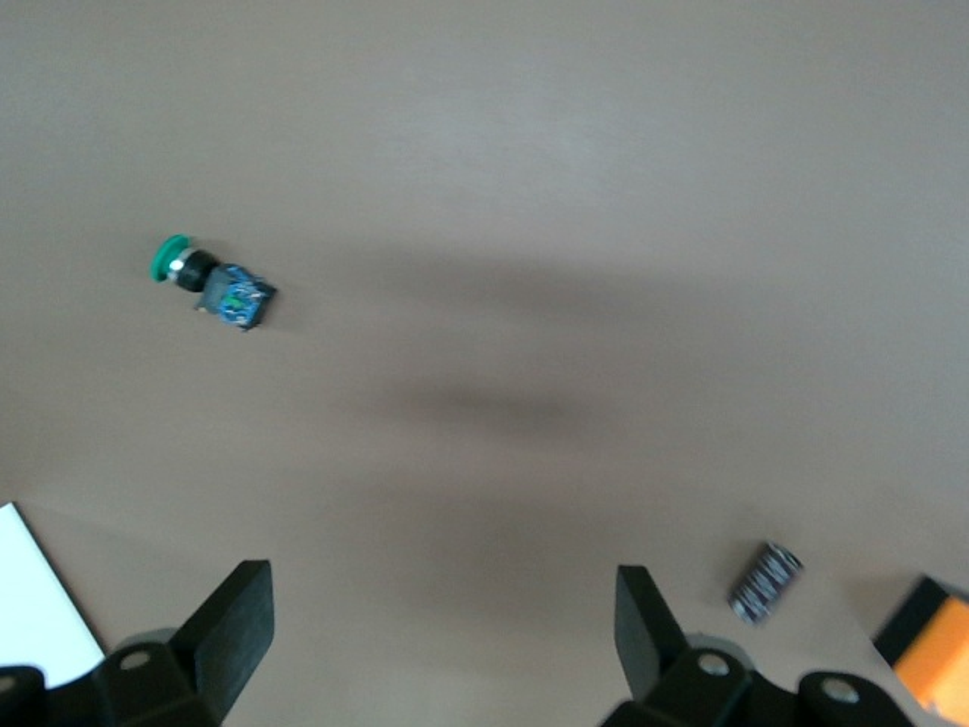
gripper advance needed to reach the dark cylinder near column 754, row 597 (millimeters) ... 280
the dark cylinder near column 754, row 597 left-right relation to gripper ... right
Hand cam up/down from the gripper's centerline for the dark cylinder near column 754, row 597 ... down
